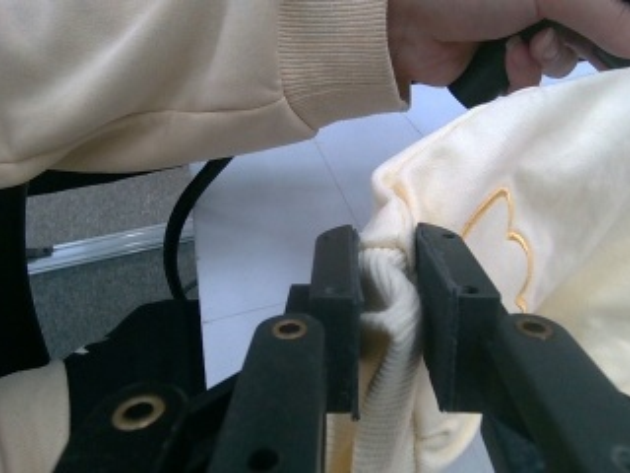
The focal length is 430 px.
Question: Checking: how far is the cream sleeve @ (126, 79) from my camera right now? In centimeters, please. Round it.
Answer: Around 23 cm

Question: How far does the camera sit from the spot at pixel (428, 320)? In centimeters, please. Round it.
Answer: Around 9 cm

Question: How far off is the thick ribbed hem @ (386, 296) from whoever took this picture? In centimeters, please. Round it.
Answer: Around 9 cm

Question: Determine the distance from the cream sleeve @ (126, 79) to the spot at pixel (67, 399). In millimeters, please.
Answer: Around 195 mm

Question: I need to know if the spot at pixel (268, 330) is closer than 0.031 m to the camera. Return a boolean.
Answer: False

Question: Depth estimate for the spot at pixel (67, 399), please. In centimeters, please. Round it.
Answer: Around 27 cm

